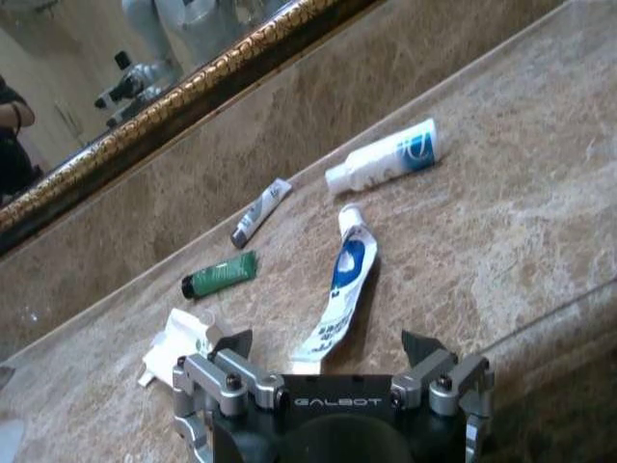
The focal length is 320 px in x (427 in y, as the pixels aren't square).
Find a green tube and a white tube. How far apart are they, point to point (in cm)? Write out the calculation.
Green tube: pixel (220, 276), depth ≈ 40.2 cm
White tube: pixel (381, 160), depth ≈ 37.7 cm
Difference in the image plane ≈ 22.7 cm
Depth difference = 40.2 - 37.7 = 2.5 cm
Total distance = √(difference in the image plane² + depth difference²) = √(22.7² + 2.5²) = 22.8 cm
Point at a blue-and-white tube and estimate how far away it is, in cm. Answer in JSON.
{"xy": [342, 286], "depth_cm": 30.3}
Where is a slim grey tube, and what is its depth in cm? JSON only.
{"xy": [261, 212], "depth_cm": 47.2}
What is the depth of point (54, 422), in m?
0.387
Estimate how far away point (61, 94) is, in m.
1.954
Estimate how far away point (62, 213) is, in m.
0.520
